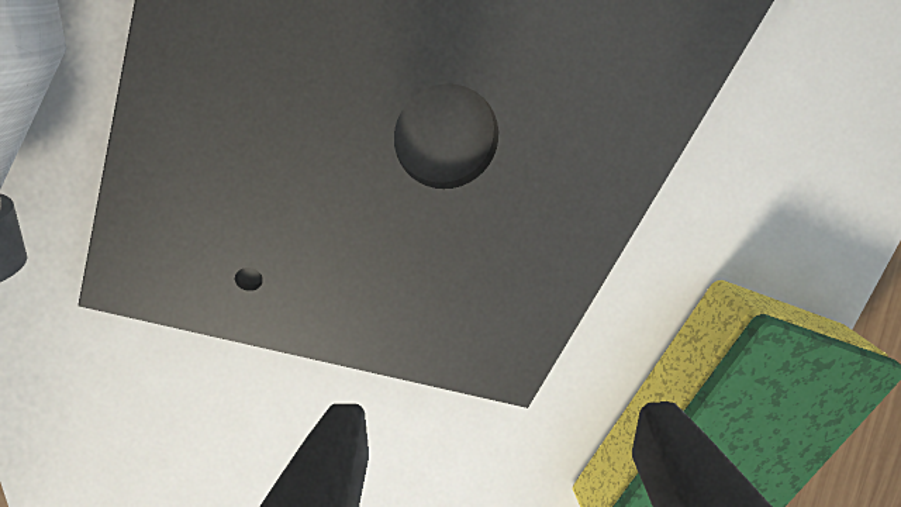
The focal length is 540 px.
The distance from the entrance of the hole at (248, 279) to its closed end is 3mm.
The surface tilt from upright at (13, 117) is 9 degrees.
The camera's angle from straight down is 29 degrees.
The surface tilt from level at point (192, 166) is 0 degrees.
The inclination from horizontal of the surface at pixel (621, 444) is 90 degrees.
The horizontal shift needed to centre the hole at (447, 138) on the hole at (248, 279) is 69mm.
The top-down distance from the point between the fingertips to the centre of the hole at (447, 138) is 49mm.
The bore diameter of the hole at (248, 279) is 8mm.
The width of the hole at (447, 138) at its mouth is 29mm.
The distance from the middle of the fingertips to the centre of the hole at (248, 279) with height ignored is 60mm.
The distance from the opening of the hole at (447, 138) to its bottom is 6mm.
